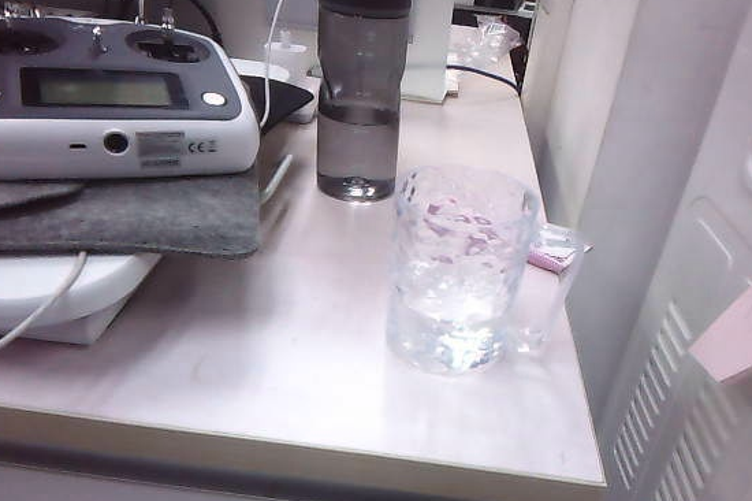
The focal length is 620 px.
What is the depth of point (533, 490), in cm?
30.9
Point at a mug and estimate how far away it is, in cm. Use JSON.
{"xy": [458, 270], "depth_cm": 31.6}
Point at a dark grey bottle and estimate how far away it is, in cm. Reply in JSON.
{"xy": [363, 85], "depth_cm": 49.0}
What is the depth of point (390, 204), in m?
0.542
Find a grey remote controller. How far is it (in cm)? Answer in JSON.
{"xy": [97, 99], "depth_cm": 35.5}
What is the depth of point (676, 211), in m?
0.535
